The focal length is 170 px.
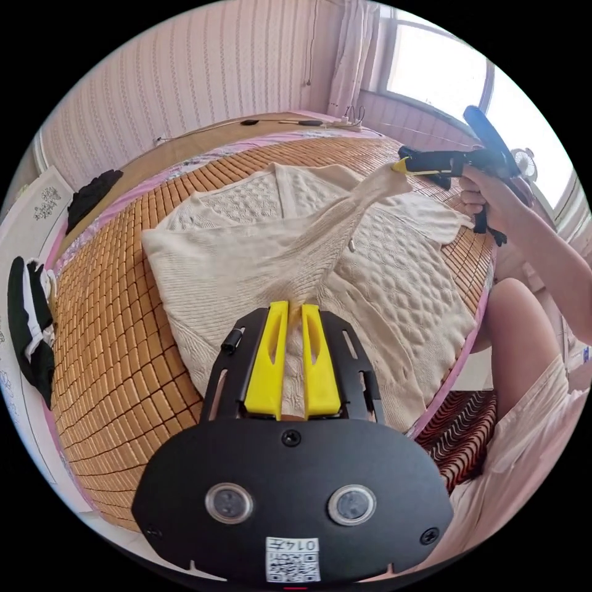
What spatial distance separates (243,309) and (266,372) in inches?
6.78

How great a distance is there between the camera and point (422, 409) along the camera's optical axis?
0.187m

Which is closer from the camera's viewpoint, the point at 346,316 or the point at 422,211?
the point at 346,316

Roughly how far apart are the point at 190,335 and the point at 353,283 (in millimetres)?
248

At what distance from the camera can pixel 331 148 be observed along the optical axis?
22.74 inches

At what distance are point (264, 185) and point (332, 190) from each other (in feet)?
0.586

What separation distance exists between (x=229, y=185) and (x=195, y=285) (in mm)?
334

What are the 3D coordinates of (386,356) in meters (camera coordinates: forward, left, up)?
(0.216, -0.124, -0.074)

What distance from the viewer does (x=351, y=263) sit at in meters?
0.269

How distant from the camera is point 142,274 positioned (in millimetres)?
268

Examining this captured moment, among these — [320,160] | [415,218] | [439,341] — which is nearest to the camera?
[439,341]

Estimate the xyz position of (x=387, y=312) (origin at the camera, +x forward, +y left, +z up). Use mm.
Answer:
(242, -136, -15)

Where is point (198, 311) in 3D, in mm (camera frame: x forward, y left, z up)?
(229, 143, -14)

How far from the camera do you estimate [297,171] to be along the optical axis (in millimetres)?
427

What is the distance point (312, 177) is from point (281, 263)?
34.1 centimetres

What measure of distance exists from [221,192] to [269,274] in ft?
1.038

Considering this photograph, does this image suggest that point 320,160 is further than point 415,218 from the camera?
Yes

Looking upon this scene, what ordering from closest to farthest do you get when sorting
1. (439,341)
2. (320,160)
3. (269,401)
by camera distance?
(269,401) < (439,341) < (320,160)

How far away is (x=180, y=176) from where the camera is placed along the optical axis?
0.459 m

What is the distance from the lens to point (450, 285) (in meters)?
0.277

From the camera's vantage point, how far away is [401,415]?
0.601 ft

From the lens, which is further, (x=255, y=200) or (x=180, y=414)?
(x=255, y=200)

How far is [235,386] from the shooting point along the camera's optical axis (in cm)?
6.6
